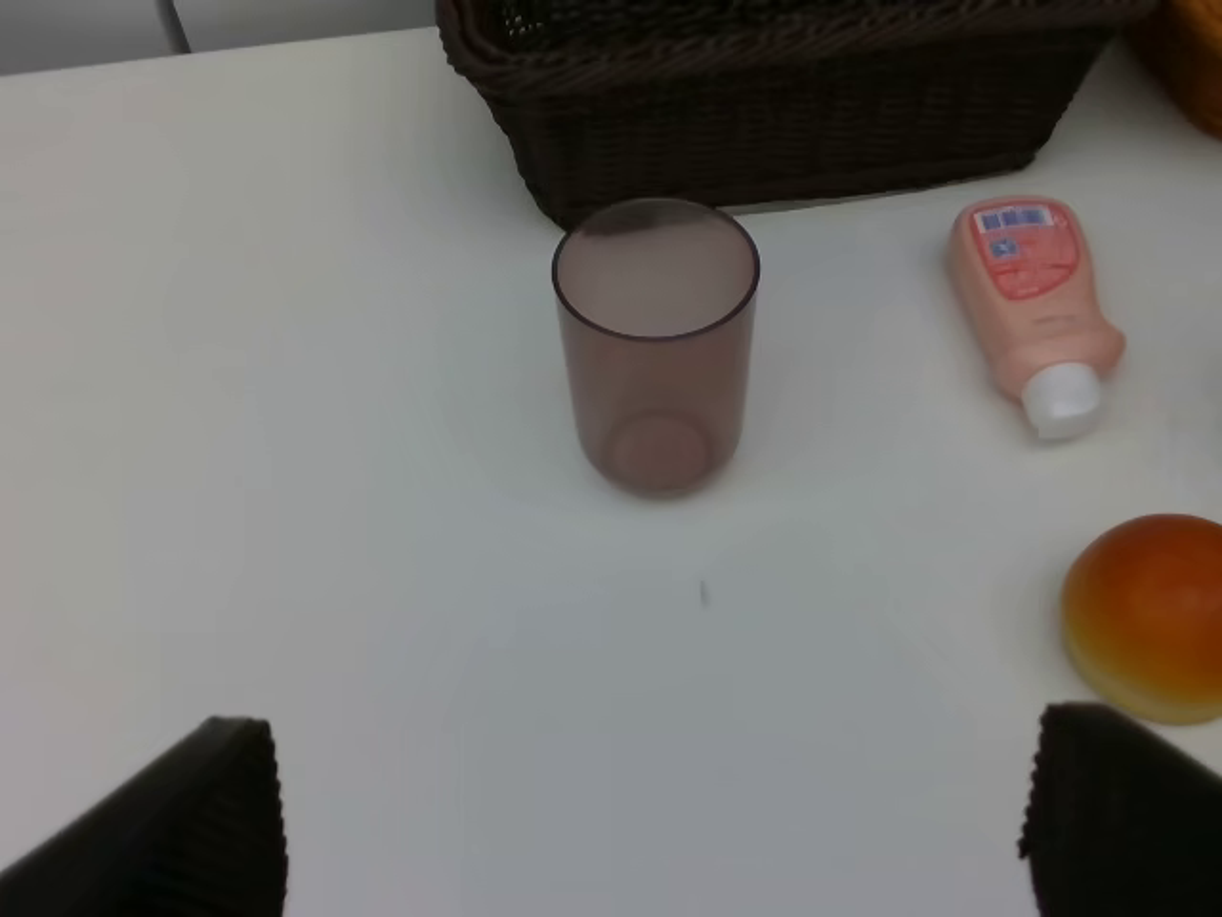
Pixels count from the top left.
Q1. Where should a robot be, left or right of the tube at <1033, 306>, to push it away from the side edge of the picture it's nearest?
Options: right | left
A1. right

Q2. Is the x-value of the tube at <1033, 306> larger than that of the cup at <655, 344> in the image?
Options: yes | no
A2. yes

